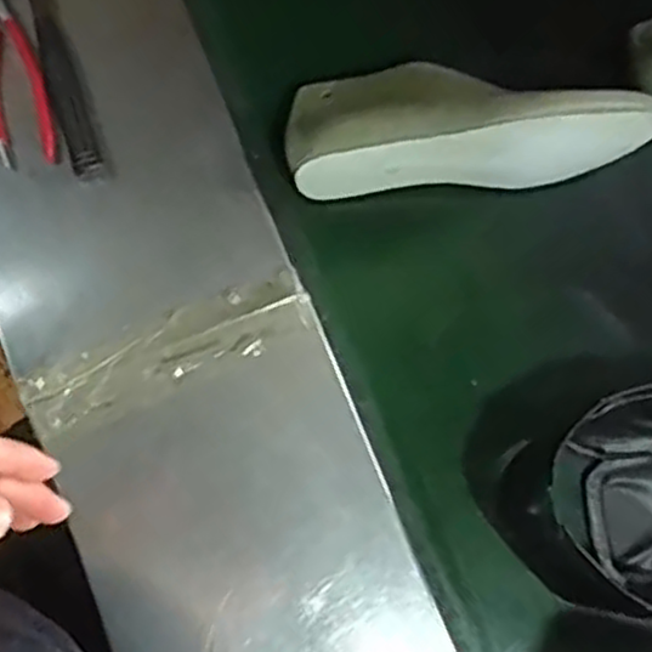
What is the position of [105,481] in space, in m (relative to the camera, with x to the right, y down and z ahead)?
(-0.161, 0.113, 0.628)

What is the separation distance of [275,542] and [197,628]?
0.264ft

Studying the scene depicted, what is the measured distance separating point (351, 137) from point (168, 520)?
31.0cm

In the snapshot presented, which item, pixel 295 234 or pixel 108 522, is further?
pixel 295 234

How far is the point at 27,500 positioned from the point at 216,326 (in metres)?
0.240

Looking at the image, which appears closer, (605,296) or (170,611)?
(170,611)

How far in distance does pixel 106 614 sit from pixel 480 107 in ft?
1.496

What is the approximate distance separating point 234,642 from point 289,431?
152 mm

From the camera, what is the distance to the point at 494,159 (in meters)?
0.655

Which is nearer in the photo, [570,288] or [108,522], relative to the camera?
[108,522]

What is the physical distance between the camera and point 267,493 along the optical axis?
624 mm

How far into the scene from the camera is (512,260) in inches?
27.05

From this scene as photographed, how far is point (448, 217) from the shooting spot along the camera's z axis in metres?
0.695

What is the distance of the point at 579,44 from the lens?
88.4 cm

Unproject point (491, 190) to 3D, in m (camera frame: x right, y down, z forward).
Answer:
(0.133, -0.110, 0.697)

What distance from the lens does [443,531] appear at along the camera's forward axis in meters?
0.660

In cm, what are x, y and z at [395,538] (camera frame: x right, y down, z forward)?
(4.9, 15.0, 61.4)

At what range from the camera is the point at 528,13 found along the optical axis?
892 mm

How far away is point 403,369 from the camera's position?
671mm

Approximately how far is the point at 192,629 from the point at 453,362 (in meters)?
0.276

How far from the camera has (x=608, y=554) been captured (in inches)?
25.64
